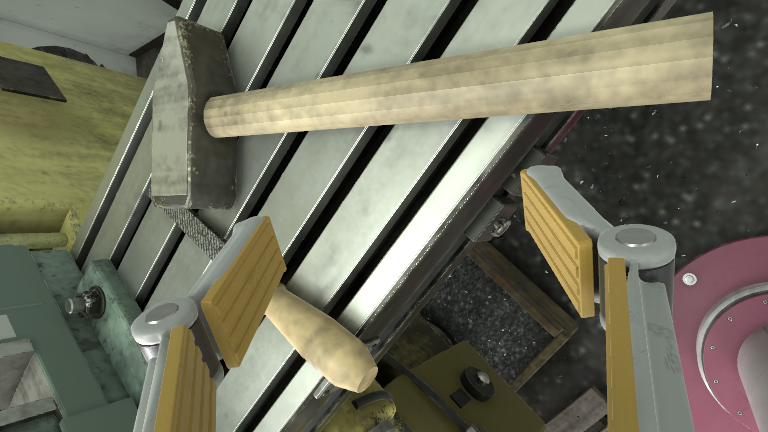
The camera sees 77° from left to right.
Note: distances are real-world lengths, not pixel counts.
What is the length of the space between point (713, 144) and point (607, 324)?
118.9 cm

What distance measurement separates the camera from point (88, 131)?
2.813ft

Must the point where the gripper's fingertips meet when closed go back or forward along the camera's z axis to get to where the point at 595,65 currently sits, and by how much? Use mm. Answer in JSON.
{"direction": "forward", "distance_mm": 49}

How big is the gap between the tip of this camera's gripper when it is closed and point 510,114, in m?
0.119

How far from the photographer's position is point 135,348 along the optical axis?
428 mm

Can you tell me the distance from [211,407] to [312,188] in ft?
0.771

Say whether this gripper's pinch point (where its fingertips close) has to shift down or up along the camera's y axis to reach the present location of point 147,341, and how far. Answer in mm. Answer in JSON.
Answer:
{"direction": "down", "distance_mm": 24}

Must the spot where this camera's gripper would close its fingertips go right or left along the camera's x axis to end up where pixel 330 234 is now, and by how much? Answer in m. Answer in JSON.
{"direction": "left", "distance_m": 0.042}

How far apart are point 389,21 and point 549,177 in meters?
0.197

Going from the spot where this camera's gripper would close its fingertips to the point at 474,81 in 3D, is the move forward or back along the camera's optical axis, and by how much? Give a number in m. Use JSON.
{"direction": "forward", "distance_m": 0.079}

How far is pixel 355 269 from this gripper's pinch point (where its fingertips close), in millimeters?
164

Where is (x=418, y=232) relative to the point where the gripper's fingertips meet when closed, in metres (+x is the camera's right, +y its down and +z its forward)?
(0.017, 0.002, 0.130)

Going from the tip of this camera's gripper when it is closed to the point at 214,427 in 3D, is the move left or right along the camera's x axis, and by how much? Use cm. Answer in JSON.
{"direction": "left", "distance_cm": 4.6}

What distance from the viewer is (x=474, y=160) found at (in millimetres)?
283

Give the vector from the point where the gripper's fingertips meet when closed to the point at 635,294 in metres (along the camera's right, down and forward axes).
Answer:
(0.047, 0.008, -0.073)

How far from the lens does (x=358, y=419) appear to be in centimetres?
47.6

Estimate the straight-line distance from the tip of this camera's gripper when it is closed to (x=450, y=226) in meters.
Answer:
0.132

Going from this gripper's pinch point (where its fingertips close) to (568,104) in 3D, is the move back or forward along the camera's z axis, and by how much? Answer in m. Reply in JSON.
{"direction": "forward", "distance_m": 0.062}

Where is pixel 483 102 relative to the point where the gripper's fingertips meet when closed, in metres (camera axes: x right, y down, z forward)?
(0.047, -0.067, 0.080)

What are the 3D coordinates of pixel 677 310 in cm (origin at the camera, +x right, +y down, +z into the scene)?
(63.9, 20.6, 105.3)
